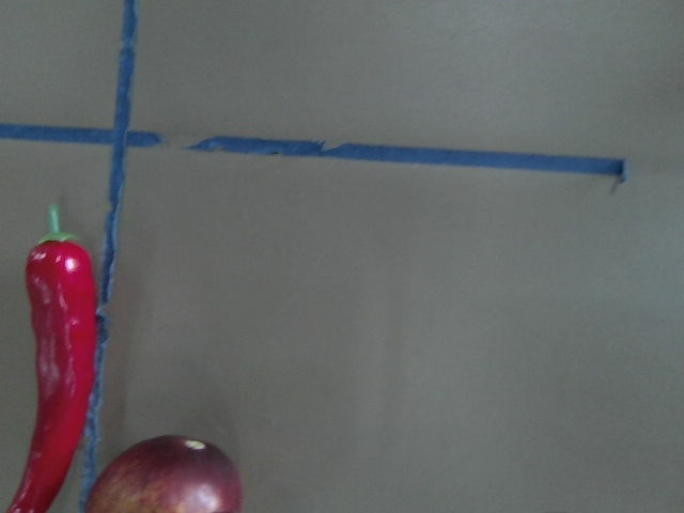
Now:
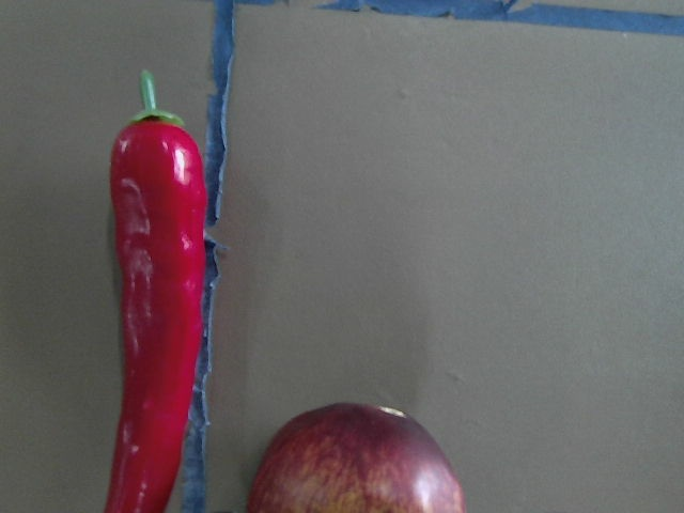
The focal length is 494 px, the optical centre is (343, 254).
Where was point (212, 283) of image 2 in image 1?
[103, 344]
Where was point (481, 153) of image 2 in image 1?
[297, 256]
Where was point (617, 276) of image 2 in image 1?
[396, 350]
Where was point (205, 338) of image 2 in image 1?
[97, 382]
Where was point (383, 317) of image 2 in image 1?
[220, 373]
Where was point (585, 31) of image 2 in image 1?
[382, 163]
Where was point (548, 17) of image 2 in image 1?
[354, 153]
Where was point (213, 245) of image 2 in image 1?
[103, 319]
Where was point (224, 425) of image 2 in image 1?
[109, 441]
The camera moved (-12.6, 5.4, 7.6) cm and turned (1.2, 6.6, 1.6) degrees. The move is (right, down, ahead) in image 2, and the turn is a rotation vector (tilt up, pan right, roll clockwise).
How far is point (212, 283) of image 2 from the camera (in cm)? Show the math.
In image 1: (103, 344)
Lens distortion: small
Without the rotation = (103, 344) rotated by (-1.2, -6.6, -1.6) degrees = (30, 369)
Shift in x = 30 - 212 = -182 px
Pixels from centre = 30 - 343 = -313 px
Depth = (focal length · move right - pixels from centre · move ahead) / shift = (494 · (-12.6) - (-313) · 7.6) / (-182) = (-6224.4 - (-2378.8)) / (-182) = -3845.6 / (-182) = 21.1 cm
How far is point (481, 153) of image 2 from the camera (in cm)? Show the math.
In image 1: (297, 256)
Lens distortion: small
Without the rotation = (297, 256) rotated by (-1.2, -6.6, -1.6) degrees = (239, 269)
Shift in x = 239 - 481 = -242 px
Pixels from centre = 239 - 343 = -104 px
Depth = (focal length · move right - pixels from centre · move ahead) / shift = (494 · (-12.6) - (-104) · 7.6) / (-242) = (-6224.4 - (-790.4)) / (-242) = -5434 / (-242) = 22.5 cm
